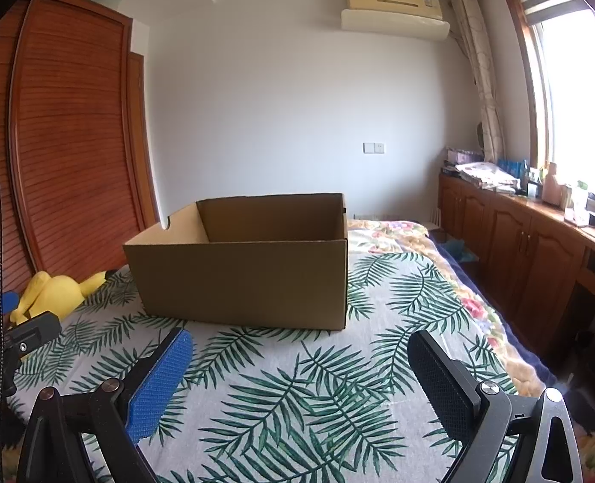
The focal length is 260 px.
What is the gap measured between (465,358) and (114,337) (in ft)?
1.515

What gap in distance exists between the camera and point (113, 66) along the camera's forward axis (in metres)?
0.838

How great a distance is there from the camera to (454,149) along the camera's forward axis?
178.2 centimetres

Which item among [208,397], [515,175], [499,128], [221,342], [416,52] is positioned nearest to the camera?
[208,397]

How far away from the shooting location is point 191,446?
0.164 meters

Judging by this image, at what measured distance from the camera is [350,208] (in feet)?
7.008

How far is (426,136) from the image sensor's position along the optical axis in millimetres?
1850

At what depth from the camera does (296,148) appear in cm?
198.3

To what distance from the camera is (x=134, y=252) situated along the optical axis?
30.4 centimetres

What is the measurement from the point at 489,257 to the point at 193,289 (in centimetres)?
165.3

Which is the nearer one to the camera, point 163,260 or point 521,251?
point 163,260

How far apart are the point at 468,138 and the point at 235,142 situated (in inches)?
77.77

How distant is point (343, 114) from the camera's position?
1.854 metres

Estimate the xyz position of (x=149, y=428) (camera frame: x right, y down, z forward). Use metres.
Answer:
(-0.049, 0.060, 0.060)

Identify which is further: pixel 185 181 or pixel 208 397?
pixel 185 181

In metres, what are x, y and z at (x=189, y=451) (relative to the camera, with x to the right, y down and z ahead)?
(-0.094, 0.179, 0.159)

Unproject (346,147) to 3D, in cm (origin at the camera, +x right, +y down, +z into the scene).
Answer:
(38.4, -74.0, 195.1)

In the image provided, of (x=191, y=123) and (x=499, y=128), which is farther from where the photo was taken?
(x=191, y=123)

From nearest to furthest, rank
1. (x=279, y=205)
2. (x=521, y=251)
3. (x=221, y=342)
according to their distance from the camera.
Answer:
(x=221, y=342), (x=279, y=205), (x=521, y=251)

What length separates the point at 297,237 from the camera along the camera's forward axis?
507mm

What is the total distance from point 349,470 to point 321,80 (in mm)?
2162

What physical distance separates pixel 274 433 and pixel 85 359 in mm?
281

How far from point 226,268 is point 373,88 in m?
2.026
